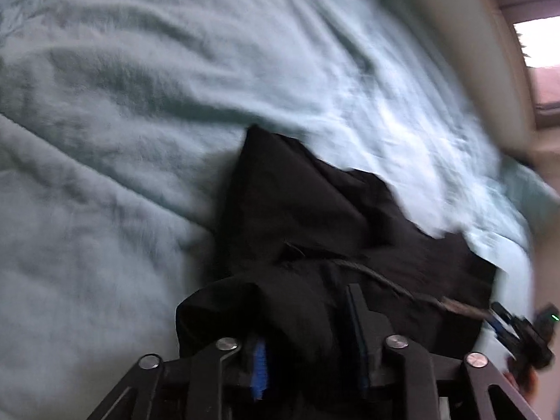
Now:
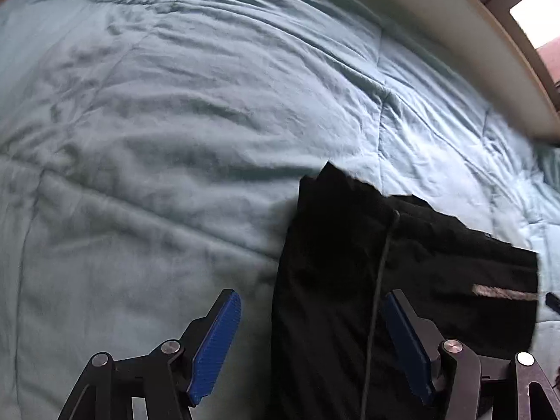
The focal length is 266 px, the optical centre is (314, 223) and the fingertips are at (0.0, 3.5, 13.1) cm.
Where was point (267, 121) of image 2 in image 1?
[225, 53]
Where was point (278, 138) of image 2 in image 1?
[232, 74]
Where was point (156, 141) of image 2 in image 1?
[81, 55]
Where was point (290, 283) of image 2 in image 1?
[228, 262]
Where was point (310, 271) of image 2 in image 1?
[251, 246]
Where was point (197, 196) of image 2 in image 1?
[115, 130]
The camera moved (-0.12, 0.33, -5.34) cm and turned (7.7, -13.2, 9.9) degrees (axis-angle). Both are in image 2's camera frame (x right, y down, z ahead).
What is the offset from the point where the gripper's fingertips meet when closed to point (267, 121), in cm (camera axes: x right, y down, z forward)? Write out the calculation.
In image 1: (225, 53)
Lens distortion: too large to triangulate
Depth by eye: about 27.0 cm
Right of the camera: about -5.0 cm
Down from the camera: about -11.1 cm
From the fingertips = (right, down, depth) - fingertips = (-5.0, -11.1, 27.0) - (0.0, 3.5, 13.1) = (-5.0, -14.6, 13.9) cm
If I closed now, would that point be between the fingertips? no
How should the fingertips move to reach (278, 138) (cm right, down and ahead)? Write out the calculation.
In image 1: (232, 74)
Lens distortion: too large to triangulate
Depth by eye: about 27.1 cm
Right of the camera: about -3.8 cm
Down from the camera: about -9.1 cm
From the fingertips = (right, down, depth) - fingertips = (-3.8, -9.1, 27.1) - (0.0, 3.5, 13.1) = (-3.8, -12.6, 14.0) cm
If I closed now, would that point be between the fingertips? no
